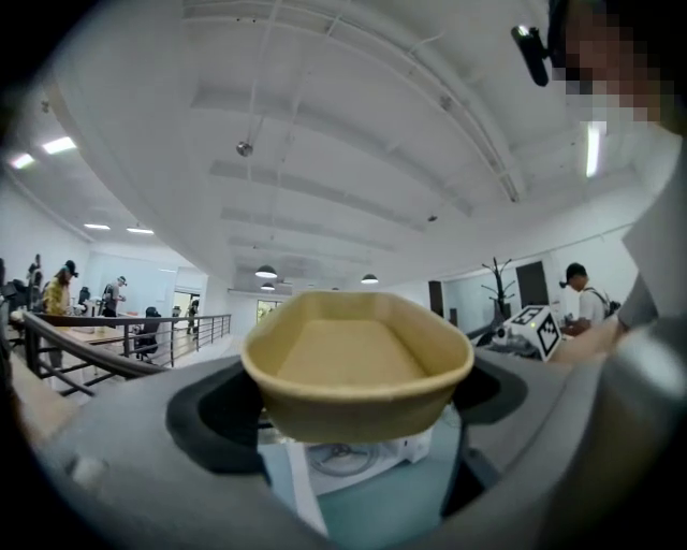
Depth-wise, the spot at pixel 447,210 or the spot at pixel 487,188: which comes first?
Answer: spot at pixel 487,188
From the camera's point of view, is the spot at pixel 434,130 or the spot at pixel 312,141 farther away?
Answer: spot at pixel 312,141
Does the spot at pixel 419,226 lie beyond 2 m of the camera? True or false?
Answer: true
